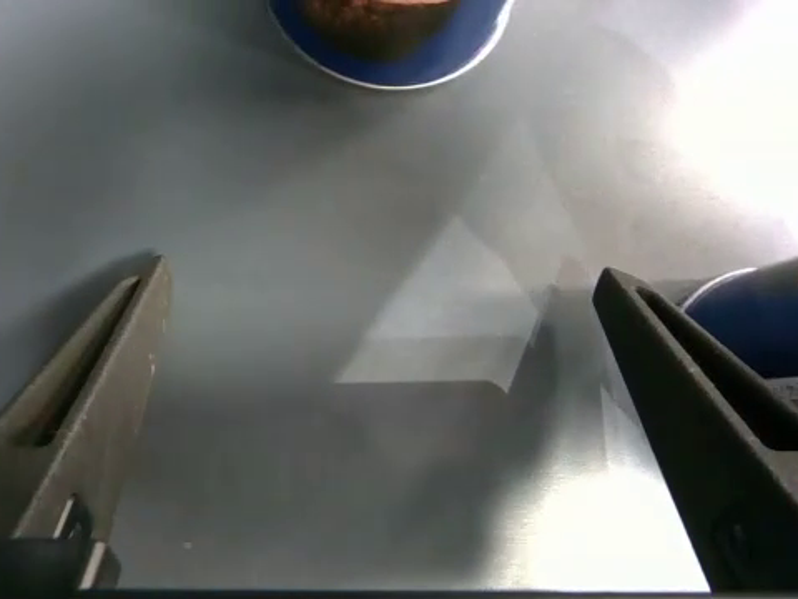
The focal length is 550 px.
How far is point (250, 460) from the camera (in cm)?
12.8
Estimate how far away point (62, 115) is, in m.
0.143
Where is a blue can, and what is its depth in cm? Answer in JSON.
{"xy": [389, 44], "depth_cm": 13.3}
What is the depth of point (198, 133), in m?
0.144
